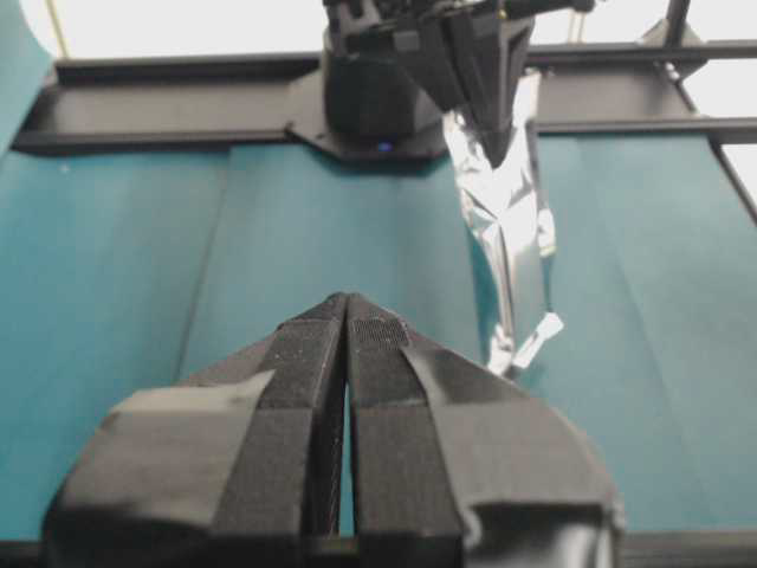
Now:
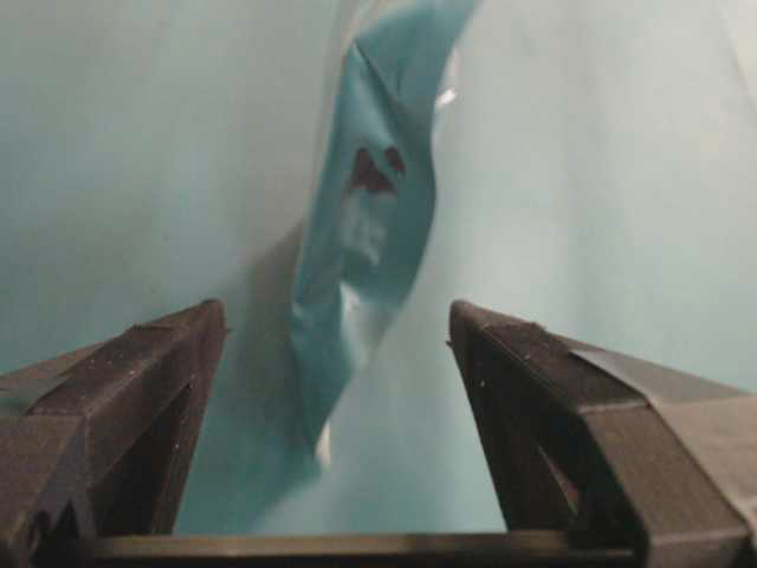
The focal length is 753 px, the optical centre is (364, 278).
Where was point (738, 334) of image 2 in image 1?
[630, 473]
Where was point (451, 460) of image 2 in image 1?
out of view
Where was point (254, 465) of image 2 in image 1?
out of view
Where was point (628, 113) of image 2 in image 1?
[552, 340]
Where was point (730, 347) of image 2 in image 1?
[625, 483]
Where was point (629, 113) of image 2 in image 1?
[553, 340]
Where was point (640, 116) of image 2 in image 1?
[560, 341]
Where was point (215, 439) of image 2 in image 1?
out of view
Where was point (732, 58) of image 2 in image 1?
[624, 274]
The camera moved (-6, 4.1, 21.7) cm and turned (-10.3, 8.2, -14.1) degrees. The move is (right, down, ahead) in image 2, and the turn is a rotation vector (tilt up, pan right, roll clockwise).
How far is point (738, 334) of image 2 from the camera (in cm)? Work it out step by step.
Same point in image 1: (630, 473)
Lens distortion: small
Corrected for the turn = (630, 473) rotated by (10.3, -8.2, 14.1) degrees = (473, 372)
Parallax in x = 473 - 738 = -265 px
Pixels from centre = 473 - 364 = 109 px
Depth = (focal length × move right - pixels from centre × move ahead) / parallax = (753 × (-6) - 109 × 21.7) / (-265) = (-4518 - 2365.3) / (-265) = -6883.3 / (-265) = 26.0 cm
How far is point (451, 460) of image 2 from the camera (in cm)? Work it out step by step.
Same point in image 1: out of view, so can't triangulate
Depth ≈ 20.7 cm
